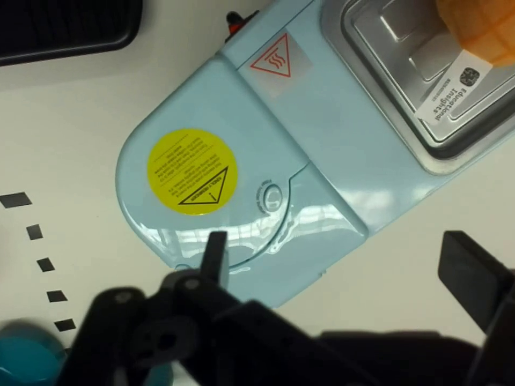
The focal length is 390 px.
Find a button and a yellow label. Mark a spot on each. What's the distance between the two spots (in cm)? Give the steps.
Button: pixel (272, 193), depth ≈ 29.2 cm
Yellow label: pixel (191, 164), depth ≈ 28.4 cm
Difference across the image ≈ 6.3 cm
Depth difference = 29.2 - 28.4 = 0.8 cm
Distance = √(difference across the image² + depth difference²) = √(6.3² + 0.8²) = 6.4 cm
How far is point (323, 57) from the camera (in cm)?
26.3
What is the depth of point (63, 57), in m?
0.424
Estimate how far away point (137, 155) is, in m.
0.282
